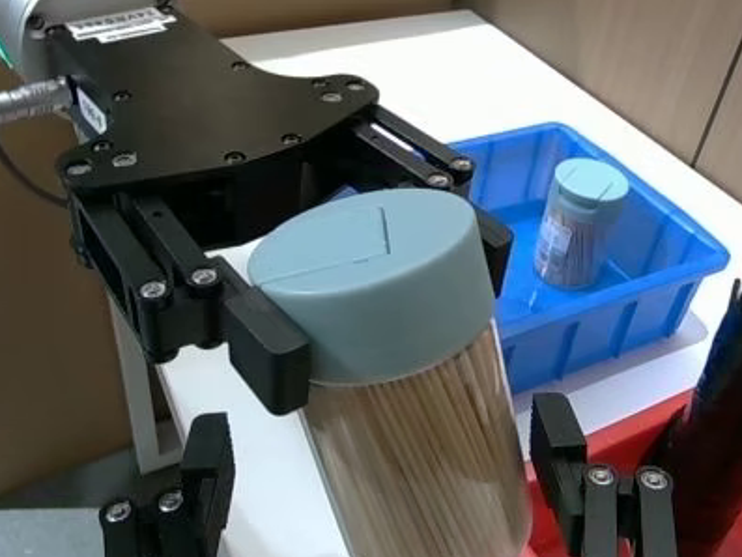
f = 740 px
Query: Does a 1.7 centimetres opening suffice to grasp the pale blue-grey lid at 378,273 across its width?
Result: no
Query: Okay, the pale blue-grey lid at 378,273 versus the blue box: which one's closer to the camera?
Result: the pale blue-grey lid
